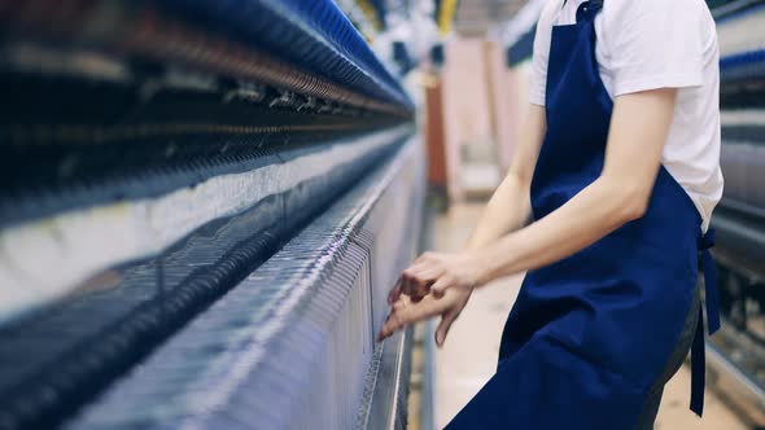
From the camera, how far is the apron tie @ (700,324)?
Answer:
The apron tie @ (700,324) lies at roughly 6.0 ft from the camera.
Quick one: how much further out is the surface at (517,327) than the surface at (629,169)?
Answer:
The surface at (517,327) sits deeper in the scene than the surface at (629,169), by 0.9 ft.
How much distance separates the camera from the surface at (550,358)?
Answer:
The range from the camera to the surface at (550,358) is 5.2 ft.
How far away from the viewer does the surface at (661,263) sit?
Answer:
The distance between the lens and the surface at (661,263) is 5.2 ft.
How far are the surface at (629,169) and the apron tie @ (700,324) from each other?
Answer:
The distance separating the surface at (629,169) and the apron tie @ (700,324) is roughly 1.6 ft.
